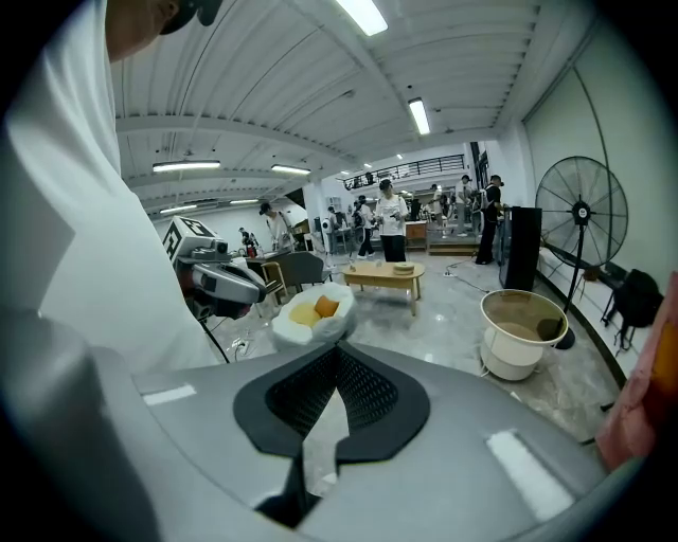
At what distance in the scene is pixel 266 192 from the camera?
17.995ft

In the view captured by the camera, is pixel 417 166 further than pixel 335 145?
Yes

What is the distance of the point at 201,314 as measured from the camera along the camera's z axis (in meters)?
0.199

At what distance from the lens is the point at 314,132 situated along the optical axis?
2.638 m

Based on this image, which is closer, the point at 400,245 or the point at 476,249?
the point at 400,245

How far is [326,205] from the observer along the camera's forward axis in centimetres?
541.7

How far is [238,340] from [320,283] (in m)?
1.189

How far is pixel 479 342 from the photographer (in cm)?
99.2

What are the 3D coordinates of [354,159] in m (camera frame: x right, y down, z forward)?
(0.475, -3.207, 4.310)

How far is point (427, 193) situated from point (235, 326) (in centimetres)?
588.9

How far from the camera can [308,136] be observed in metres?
2.725

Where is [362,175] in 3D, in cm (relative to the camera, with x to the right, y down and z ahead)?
(84.7, -316.0, 514.2)

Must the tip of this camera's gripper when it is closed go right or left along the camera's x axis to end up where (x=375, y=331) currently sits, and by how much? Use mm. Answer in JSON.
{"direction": "right", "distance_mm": 367}

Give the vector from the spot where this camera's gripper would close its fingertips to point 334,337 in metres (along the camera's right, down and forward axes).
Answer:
(-0.030, 0.544, 1.150)

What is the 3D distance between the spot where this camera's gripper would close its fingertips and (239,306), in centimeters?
18.5

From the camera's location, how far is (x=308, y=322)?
1487 mm

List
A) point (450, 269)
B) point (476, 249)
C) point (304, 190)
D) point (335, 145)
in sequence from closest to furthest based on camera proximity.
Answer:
point (450, 269) < point (476, 249) < point (335, 145) < point (304, 190)

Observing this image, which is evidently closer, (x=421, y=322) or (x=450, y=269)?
(x=421, y=322)

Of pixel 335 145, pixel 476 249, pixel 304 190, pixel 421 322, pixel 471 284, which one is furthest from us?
pixel 304 190

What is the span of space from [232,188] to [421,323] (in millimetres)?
6660

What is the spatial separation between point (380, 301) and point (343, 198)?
4.713 metres

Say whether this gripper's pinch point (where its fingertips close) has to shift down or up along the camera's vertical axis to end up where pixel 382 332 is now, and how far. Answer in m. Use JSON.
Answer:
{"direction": "down", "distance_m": 0.595}

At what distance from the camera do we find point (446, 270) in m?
2.535

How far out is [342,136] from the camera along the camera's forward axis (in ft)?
9.577

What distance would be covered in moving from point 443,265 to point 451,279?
76.1 cm

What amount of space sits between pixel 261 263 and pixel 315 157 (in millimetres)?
3410

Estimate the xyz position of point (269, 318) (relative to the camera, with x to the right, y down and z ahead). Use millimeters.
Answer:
(-939, 721, 2019)
